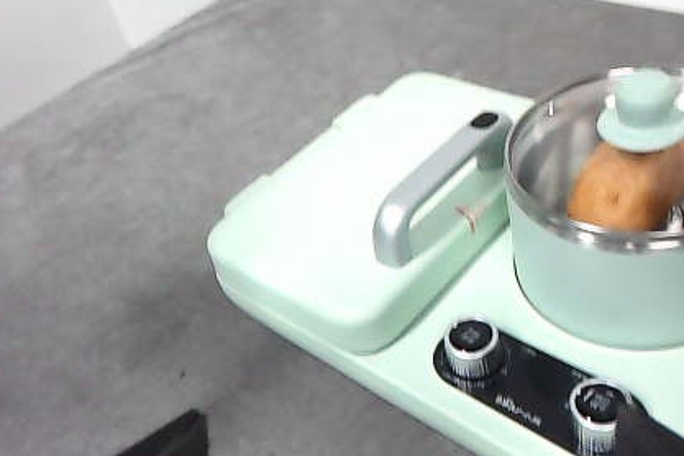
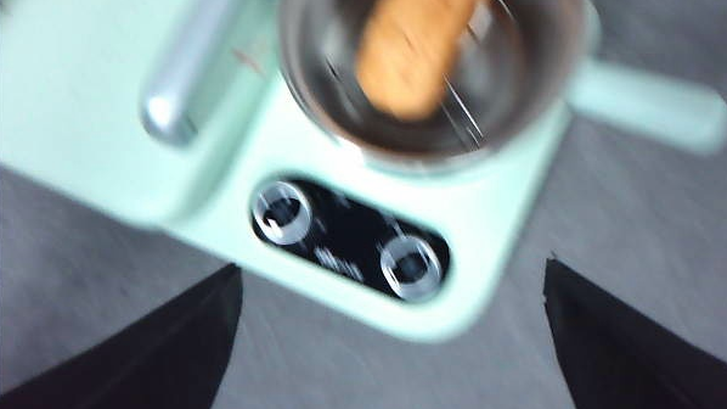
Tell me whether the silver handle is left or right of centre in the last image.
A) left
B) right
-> A
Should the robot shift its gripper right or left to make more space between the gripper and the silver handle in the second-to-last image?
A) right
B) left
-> B
